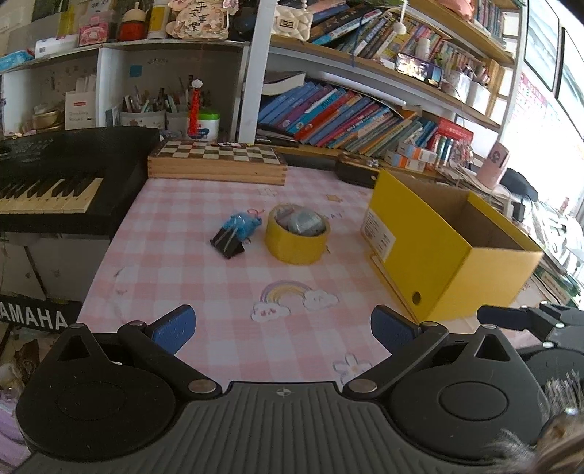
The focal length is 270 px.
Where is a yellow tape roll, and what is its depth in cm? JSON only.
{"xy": [288, 247], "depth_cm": 34.0}
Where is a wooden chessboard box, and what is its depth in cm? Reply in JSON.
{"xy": [177, 158], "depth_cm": 48.6}
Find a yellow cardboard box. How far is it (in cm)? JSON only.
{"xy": [451, 254], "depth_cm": 25.3}
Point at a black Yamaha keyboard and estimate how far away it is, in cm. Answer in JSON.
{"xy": [73, 181], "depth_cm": 39.6}
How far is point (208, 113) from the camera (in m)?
0.654
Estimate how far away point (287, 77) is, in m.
0.601
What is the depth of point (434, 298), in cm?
27.3
